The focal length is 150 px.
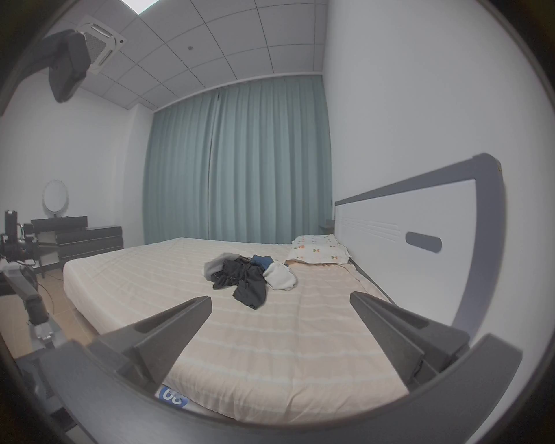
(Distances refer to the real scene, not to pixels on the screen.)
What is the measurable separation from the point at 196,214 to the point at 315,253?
189.0 cm

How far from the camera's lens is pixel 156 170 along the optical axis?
2213 mm

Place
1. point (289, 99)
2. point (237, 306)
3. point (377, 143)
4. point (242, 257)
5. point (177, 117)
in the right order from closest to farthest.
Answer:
point (237, 306), point (377, 143), point (242, 257), point (289, 99), point (177, 117)

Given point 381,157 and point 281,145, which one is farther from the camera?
point 281,145

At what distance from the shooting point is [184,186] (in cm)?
211.2

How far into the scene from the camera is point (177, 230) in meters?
2.184

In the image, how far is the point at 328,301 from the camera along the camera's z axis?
53.2 cm

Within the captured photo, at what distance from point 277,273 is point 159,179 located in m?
2.809

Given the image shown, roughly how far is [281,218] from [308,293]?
1374mm

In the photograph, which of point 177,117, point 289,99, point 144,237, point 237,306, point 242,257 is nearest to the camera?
point 237,306

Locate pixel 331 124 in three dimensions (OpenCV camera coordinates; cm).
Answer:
(67.6, -119.6, 157.5)

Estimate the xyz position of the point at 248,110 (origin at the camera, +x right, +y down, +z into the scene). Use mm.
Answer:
(-420, -1657, 1893)

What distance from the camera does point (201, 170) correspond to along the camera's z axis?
6.714 feet

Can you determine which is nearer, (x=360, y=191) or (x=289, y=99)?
(x=360, y=191)

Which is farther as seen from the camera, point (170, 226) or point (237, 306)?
point (170, 226)

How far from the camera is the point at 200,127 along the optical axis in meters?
2.014

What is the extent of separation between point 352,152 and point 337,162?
540mm

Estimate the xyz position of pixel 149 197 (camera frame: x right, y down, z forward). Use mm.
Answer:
(-2391, -465, 2271)

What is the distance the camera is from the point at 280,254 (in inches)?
46.48

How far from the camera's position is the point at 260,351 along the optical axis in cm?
30.0

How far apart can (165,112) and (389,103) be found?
11.999 feet

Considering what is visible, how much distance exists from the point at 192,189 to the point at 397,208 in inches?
95.45

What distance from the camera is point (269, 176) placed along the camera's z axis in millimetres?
1910
